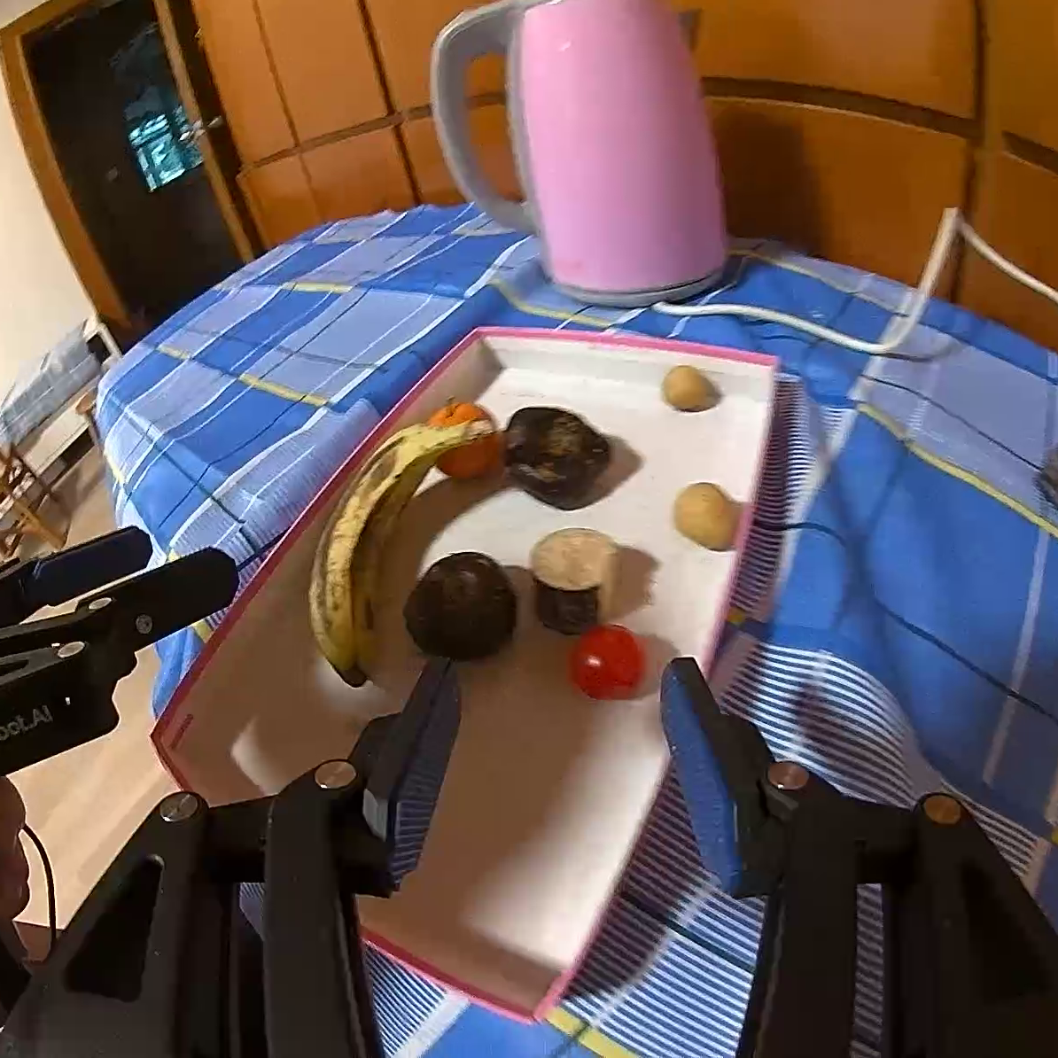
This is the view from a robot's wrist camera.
Question: If the robot turned its wrist camera as little as possible so that the spotted banana just slipped out of view, would it turn left or right?
Answer: Right

Question: Hauling the red tomato near (x=608, y=660) over to the spotted banana, which side of the red tomato near (x=608, y=660) is the leading side, left or right?
Answer: Left

Question: Going from the top of the image toward the bottom, which do you get to later: the spotted banana or the pink kettle?
Answer: The spotted banana

Question: Should the photographer's focus distance for the red tomato near (x=608, y=660) be set nearer or farther compared with that for the pink kettle?
Answer: Nearer

